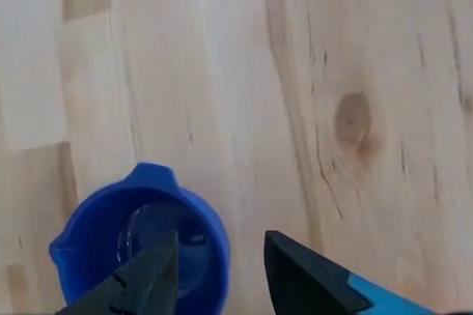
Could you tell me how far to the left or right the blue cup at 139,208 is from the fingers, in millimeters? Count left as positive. +38
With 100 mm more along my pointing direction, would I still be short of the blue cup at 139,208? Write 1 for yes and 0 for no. 0
